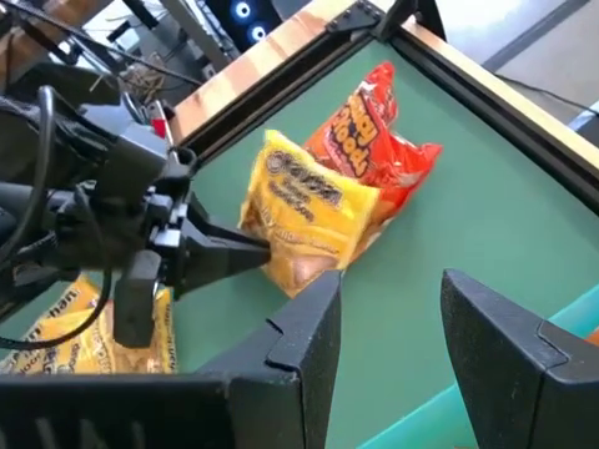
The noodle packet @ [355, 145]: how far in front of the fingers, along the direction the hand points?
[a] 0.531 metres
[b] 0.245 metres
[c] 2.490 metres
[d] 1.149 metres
[b] 0.245 metres
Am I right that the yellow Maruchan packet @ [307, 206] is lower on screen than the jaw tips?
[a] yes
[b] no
[b] no
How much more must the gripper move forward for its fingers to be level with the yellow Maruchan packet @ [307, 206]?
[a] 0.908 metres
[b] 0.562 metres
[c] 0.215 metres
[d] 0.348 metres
[c] 0.215 metres
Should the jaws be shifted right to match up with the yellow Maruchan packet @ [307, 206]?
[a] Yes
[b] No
[b] No
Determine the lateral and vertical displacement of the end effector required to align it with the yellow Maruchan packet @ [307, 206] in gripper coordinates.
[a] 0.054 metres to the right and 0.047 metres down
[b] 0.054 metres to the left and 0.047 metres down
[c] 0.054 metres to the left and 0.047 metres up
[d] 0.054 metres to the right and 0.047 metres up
[b] 0.054 metres to the left and 0.047 metres down
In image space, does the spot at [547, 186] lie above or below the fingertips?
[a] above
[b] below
[a] above
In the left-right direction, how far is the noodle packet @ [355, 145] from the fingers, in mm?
17 millimetres to the left
